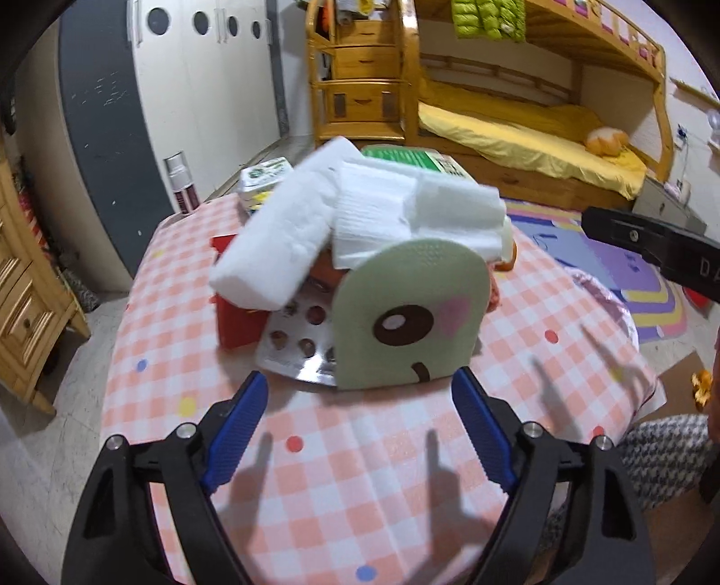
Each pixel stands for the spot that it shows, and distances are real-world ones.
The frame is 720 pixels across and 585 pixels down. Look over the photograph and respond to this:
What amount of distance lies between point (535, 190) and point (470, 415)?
60.97 inches

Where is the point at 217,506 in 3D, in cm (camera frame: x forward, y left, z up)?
(10.4, 7.6, -10.7)

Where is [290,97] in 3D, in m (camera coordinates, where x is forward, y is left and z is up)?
(2.041, 0.656, 1.966)

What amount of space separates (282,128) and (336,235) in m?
2.643

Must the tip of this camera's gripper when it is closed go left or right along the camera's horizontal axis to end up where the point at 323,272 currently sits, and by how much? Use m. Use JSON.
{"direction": "left", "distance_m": 0.020}

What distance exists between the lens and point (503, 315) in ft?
0.611

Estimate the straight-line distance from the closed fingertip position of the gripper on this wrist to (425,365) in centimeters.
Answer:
3.8

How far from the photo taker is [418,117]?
1.025m

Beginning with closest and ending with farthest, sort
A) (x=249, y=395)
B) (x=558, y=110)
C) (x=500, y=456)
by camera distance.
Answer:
(x=500, y=456) < (x=249, y=395) < (x=558, y=110)

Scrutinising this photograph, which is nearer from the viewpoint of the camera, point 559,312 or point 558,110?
point 559,312

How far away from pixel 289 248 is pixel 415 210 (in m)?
0.058

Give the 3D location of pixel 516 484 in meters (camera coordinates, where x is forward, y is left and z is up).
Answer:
(0.053, -0.041, -0.047)

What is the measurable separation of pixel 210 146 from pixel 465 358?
1632mm

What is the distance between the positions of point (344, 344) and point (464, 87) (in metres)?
2.775

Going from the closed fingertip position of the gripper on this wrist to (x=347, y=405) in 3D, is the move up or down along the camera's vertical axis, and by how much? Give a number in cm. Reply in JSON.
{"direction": "down", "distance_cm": 2.2}

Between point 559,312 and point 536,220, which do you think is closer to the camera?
point 559,312

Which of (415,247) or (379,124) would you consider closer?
(415,247)

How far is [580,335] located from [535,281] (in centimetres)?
6.5

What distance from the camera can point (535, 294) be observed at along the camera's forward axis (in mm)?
199

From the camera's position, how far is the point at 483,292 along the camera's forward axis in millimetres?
124

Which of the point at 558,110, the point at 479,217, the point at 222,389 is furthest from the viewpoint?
the point at 558,110

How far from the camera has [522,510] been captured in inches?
1.63

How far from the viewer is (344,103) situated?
126.2 centimetres

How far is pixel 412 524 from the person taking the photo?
0.328 feet

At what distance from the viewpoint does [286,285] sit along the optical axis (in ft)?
0.382

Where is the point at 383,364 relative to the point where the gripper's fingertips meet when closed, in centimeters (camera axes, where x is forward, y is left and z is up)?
(0.9, -1.3, 0.4)

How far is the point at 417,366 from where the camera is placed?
0.143 meters
